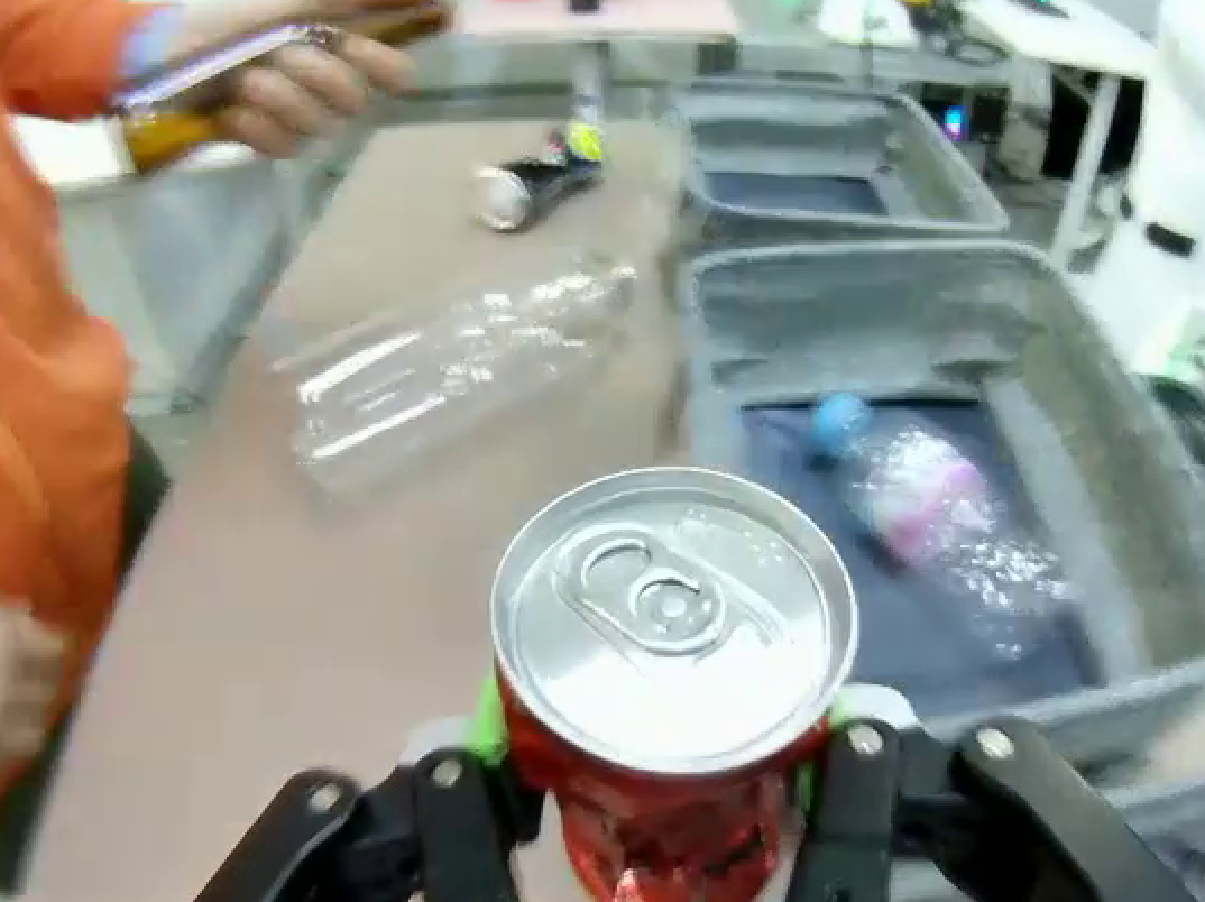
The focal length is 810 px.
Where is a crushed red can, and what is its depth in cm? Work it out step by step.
Position in the image: (676, 613)
Edges: (508, 722), (849, 669)
Span in pixels = √((849 - 508)² + (722 - 669)²) = 345 px
Actual span ≈ 4.7 cm
Distance from the camera = focal length × actual span / span in pixels = 810 × 4.7 / 345 = 11.0 cm
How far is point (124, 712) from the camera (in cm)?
33.8
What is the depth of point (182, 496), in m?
0.44
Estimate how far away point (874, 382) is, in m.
0.48
